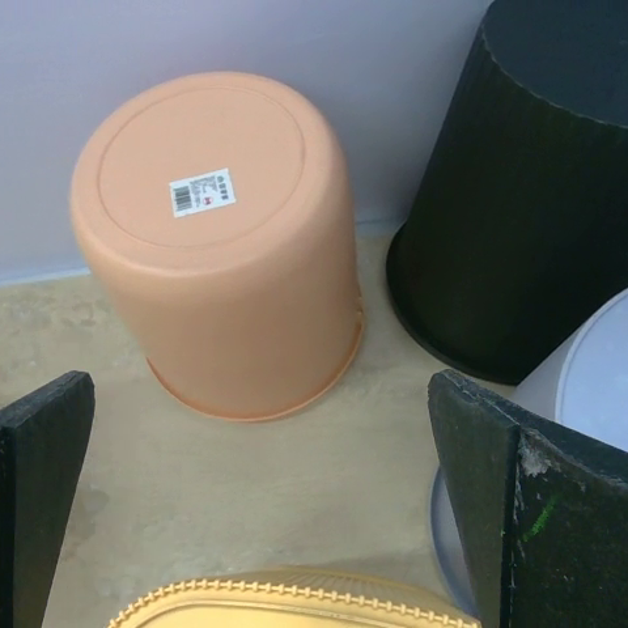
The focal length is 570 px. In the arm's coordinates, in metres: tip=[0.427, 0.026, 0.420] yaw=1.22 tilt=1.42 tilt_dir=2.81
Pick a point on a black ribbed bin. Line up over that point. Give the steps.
Black ribbed bin: pixel (615, 97)
Going straight down, the gripper lands at: (332, 565)
Error right in the picture ≈ 0.198 m
Error up in the picture ≈ 0.222 m
Picture right, in the arm's axes = (cos(yaw), sin(yaw)) = (cos(1.22), sin(1.22)) = (0.344, 0.939)
Picture up, in the arm's axes = (-sin(yaw), cos(yaw)) = (-0.939, 0.344)
Move = error right × picture right + error up × picture up = 0.198 × (0.344, 0.939) + 0.222 × (-0.939, 0.344) = (-0.140, 0.262) m
Goal = tip + move = (0.427, 0.026) + (-0.140, 0.262) = (0.287, 0.288) m
Distance to move = √((-0.140)² + 0.262²) = 0.297 m
Lined up before the move (within 0.02 m)? 0.297 ≥ 0.02, so no
